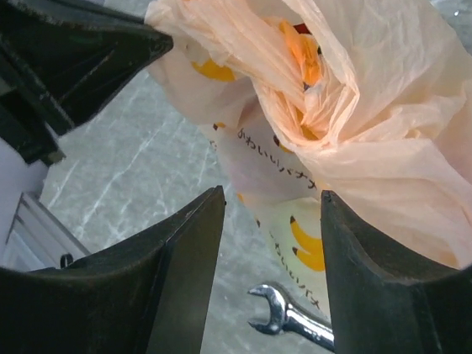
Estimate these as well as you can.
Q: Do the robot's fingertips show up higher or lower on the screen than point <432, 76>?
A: Lower.
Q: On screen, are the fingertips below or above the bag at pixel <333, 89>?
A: Below.
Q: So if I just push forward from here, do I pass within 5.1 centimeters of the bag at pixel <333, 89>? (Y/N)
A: Y.
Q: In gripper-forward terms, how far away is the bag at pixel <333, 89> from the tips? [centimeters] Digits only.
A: 4.6
